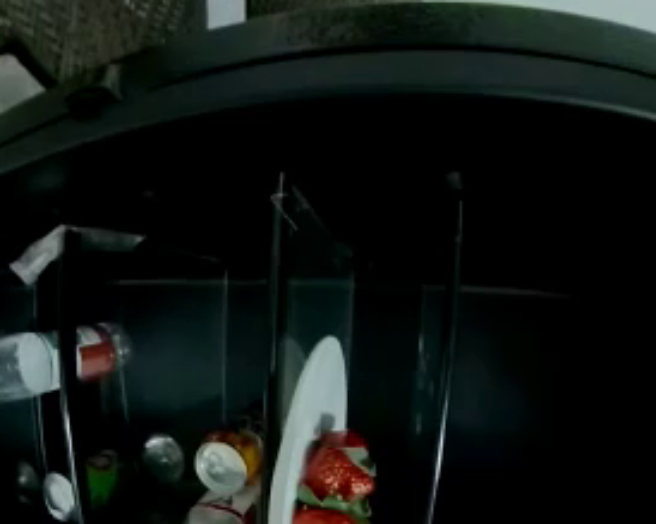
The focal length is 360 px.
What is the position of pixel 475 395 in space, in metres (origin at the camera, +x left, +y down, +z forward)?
(-0.163, 0.139, 0.360)

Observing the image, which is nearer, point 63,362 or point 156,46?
point 156,46

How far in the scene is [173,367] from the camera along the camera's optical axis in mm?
414

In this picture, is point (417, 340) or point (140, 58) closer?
point (140, 58)

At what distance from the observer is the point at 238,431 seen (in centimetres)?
33.1

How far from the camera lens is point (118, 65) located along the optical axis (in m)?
0.128

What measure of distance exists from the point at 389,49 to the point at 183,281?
393 mm

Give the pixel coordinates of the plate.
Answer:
[314,419]

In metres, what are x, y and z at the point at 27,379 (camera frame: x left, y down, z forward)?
(0.324, 0.105, 0.304)

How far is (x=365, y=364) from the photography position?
0.376m

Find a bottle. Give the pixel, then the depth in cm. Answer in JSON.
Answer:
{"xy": [22, 362], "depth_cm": 30.6}

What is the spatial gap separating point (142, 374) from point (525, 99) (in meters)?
0.474

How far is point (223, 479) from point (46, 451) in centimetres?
24.3

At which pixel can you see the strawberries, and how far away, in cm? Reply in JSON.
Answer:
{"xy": [329, 506], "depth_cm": 14.3}

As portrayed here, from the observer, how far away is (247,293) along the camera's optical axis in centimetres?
41.7

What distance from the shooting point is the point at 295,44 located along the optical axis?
11.1 cm

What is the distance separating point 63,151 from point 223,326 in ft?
1.018

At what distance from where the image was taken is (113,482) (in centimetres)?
33.6

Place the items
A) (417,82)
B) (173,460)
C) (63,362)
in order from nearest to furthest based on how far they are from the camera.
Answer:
(417,82) → (63,362) → (173,460)

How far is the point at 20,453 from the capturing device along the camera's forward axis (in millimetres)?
323
